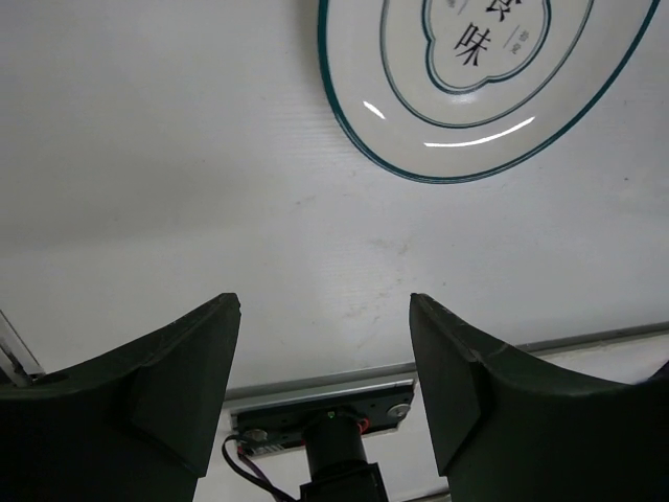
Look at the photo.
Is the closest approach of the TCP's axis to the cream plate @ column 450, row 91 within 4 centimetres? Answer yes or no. No.
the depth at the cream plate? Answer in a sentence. The camera is separated from the cream plate by 23.0 centimetres.
